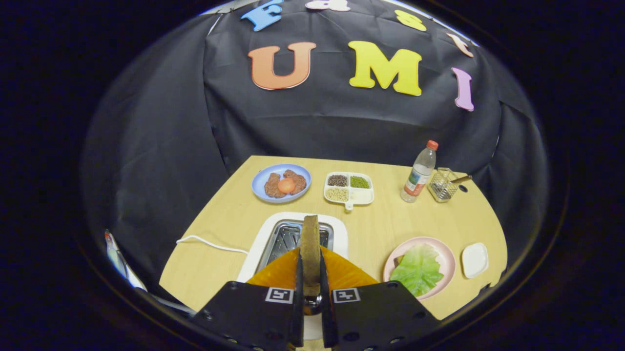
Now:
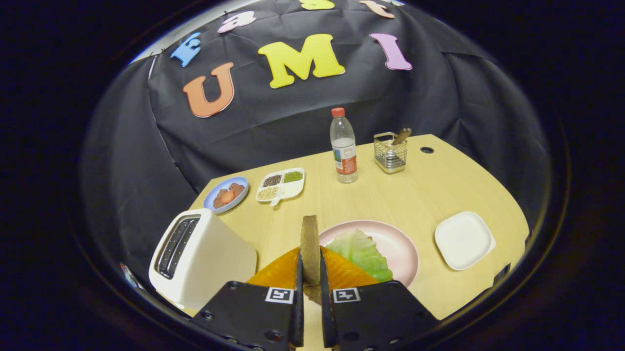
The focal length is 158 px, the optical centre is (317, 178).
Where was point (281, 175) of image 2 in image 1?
[346, 177]
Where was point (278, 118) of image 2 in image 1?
[346, 116]
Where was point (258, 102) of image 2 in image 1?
[330, 93]
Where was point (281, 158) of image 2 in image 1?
[337, 156]
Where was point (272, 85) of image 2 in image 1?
[351, 82]
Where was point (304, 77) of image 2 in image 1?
[385, 86]
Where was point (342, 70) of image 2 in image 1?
[418, 92]
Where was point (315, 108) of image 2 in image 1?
[383, 119]
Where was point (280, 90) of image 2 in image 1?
[356, 89]
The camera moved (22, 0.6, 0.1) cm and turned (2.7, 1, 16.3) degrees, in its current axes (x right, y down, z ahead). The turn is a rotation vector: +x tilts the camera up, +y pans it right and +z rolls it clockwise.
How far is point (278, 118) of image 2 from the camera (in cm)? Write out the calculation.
Match in image 1: (346, 116)
Lens distortion: too large to triangulate
Depth: about 68.6 cm
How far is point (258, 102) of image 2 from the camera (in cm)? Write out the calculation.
Match in image 1: (330, 93)
Lens distortion: too large to triangulate
Depth: about 63.1 cm
